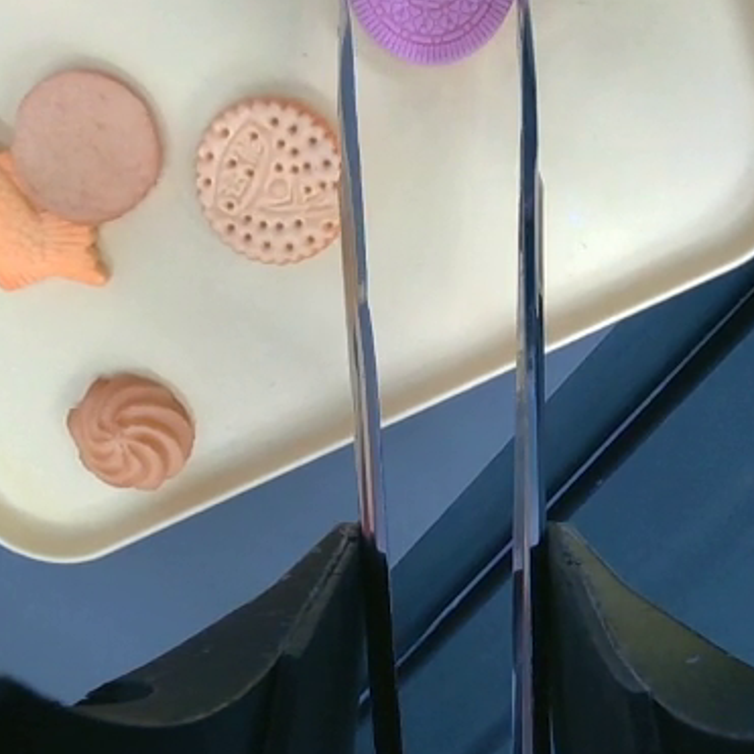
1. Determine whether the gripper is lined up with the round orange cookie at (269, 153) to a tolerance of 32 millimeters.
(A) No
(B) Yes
A
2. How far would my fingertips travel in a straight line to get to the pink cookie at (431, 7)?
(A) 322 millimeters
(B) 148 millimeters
B
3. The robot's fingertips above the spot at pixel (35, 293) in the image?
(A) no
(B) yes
A
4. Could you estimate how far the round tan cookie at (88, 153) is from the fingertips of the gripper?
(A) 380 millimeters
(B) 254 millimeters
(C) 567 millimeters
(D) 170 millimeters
D
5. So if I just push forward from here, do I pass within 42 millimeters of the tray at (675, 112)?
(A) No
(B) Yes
A
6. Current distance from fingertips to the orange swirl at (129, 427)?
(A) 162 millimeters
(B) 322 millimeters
A
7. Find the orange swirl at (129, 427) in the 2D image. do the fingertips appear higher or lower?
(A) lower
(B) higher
A
